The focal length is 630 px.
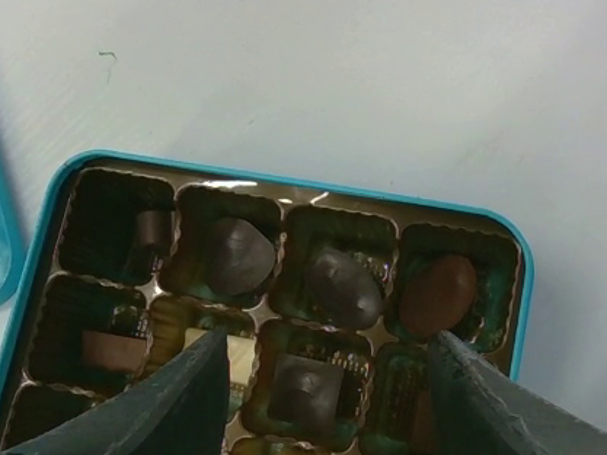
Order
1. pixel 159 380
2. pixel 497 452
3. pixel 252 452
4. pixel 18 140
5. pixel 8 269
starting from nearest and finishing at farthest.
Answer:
pixel 497 452 → pixel 159 380 → pixel 252 452 → pixel 8 269 → pixel 18 140

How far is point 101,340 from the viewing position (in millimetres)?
248

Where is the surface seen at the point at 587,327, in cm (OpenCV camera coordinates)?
(11.7, 4.1, 25.0)

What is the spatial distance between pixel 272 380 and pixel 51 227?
0.10m

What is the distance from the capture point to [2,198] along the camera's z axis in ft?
1.02

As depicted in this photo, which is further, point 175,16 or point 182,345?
point 175,16

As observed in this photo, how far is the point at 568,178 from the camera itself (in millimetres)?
268

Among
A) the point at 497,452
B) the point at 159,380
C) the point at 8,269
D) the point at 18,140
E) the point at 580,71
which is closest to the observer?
the point at 497,452

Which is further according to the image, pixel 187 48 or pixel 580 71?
pixel 187 48

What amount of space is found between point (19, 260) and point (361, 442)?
0.605 ft

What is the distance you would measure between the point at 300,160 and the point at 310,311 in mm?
81

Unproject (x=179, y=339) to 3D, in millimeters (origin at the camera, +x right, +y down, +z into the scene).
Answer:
(-48, 44, 247)

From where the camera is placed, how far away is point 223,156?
0.30m

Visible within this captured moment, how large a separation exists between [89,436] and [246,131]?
22.9 centimetres

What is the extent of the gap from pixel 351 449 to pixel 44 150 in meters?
0.21

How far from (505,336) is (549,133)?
112 millimetres

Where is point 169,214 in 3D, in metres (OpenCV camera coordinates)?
(-0.053, -0.005, 0.254)

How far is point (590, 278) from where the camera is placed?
255 mm

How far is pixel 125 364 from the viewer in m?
0.25

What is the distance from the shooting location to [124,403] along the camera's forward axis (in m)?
0.10

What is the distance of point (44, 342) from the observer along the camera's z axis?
0.24 meters

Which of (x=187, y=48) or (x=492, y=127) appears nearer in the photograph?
(x=492, y=127)

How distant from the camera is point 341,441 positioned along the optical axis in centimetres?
23.1
